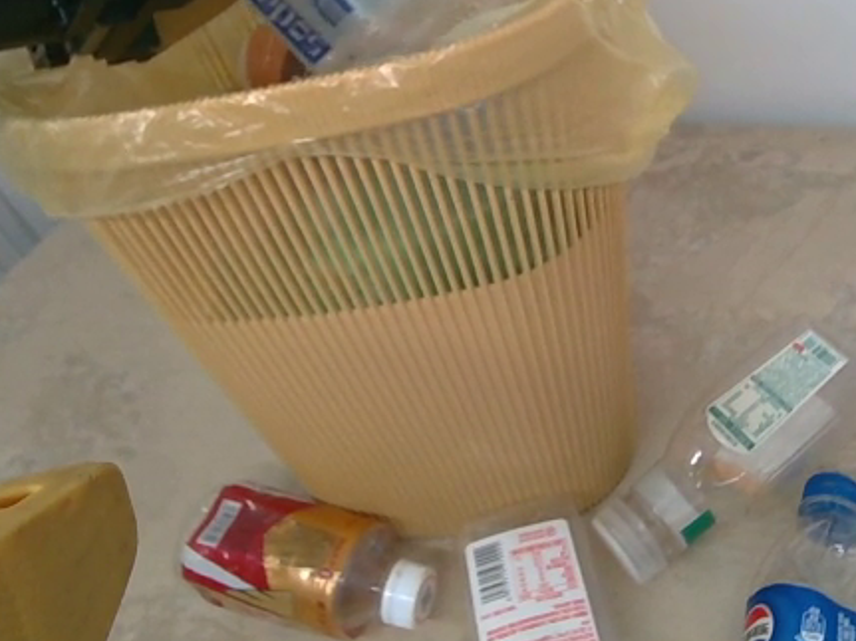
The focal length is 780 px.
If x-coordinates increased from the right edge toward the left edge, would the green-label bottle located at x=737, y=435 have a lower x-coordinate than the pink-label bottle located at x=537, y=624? yes
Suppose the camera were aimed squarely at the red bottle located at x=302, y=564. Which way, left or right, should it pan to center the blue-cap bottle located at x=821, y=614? right
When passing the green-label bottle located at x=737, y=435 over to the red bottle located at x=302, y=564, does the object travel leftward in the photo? yes
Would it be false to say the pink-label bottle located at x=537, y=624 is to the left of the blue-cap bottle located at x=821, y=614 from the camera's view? no
